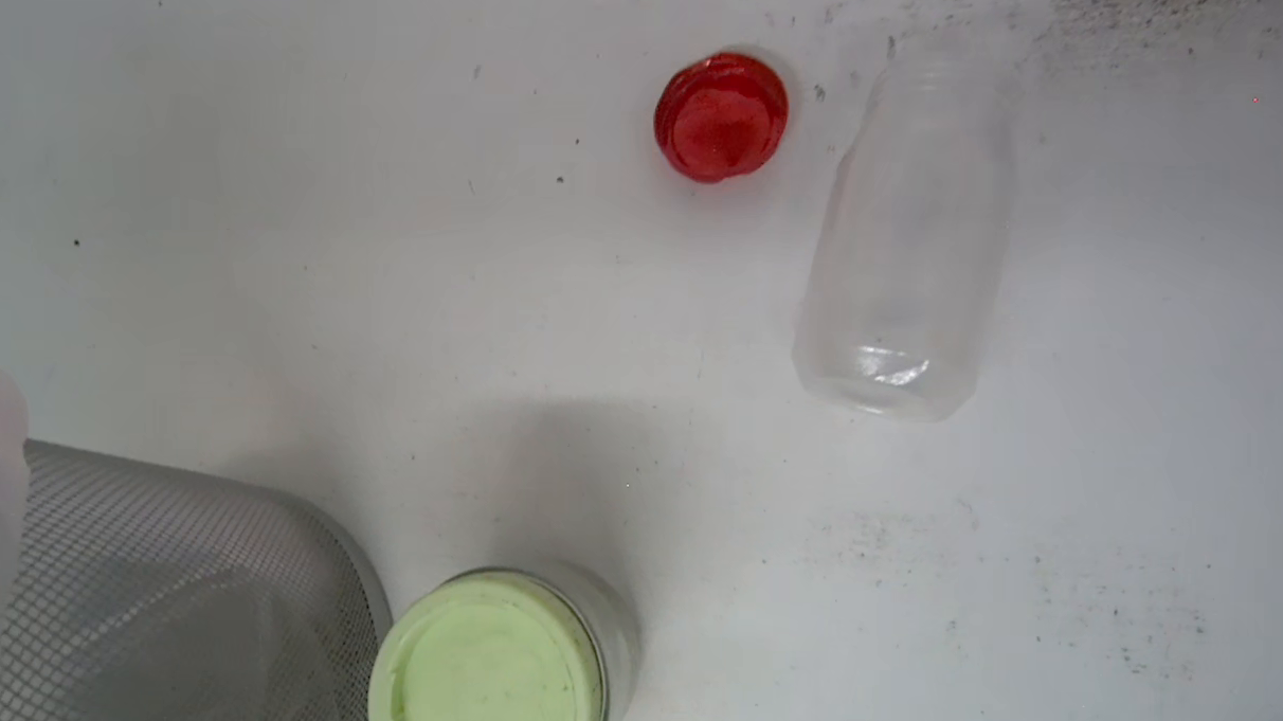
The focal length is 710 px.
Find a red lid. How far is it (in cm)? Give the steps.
Pixel: (724, 109)
Edge pixels: (659, 146), (785, 90)
Span in pixels = sqrt((785 - 659)**2 + (146 - 90)**2) = 138 px
True span ~ 6.7 cm
Depth = focal length * true span / span in pixels = 710 * 6.7 / 138 = 34.5 cm
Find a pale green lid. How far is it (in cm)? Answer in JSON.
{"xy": [484, 691], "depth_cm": 25.0}
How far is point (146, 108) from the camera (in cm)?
44.1
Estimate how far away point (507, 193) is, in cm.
38.7
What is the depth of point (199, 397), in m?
0.406
